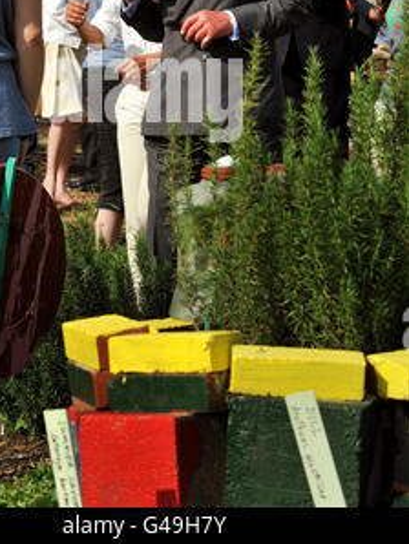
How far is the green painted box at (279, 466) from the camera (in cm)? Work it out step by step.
Endpoints: (226, 452), (377, 452)
Actual span ≈ 33.4 cm
Span in the image = 377 - 226 = 151 px
Focal length ≈ 1300 px
Distance from the camera = focal length × actual span / span in the image = 1300 × 33.4 / 151 = 287.5 cm
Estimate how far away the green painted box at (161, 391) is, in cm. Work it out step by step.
Endpoints: (108, 393), (227, 393)
Actual span ≈ 27.4 cm
Span in the image = 227 - 108 = 119 px
Distance from the camera = focal length × actual span / span in the image = 1300 × 27.4 / 119 = 299.3 cm
